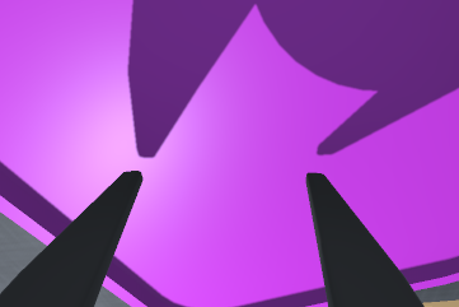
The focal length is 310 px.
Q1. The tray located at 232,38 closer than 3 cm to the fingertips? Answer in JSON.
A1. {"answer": false}

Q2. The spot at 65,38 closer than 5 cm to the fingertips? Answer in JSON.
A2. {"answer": false}

